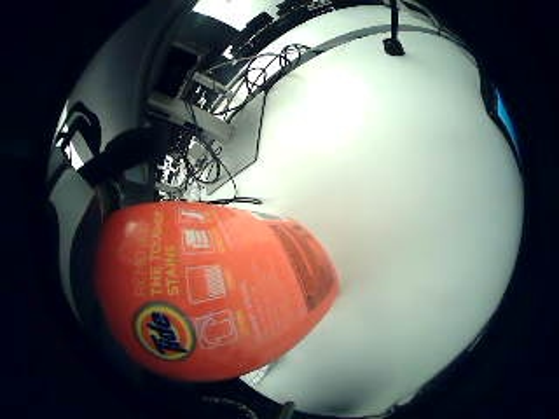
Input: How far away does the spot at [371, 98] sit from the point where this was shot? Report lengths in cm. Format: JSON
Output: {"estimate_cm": 11.9}
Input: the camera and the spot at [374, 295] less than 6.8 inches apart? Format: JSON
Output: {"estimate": true}
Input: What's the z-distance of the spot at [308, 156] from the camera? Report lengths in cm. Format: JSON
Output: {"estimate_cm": 16.4}
